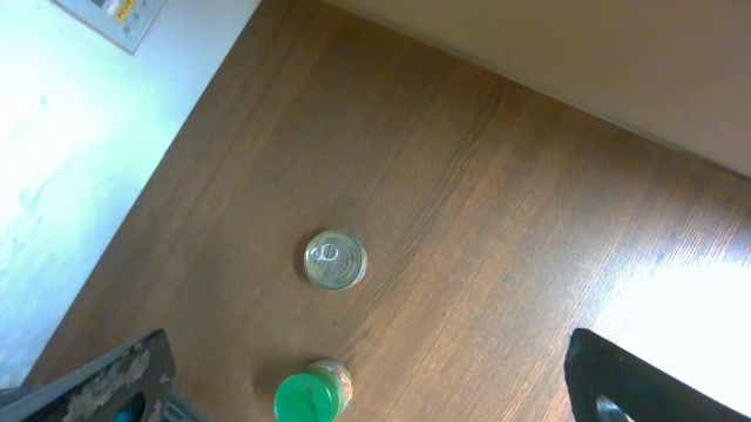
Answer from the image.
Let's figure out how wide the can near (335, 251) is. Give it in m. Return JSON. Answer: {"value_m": 0.079}
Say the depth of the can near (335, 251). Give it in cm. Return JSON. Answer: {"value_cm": 47.6}
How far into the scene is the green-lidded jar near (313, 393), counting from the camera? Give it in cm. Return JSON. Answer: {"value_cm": 39.9}
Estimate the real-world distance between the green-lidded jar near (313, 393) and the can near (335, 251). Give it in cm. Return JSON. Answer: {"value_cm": 16.2}
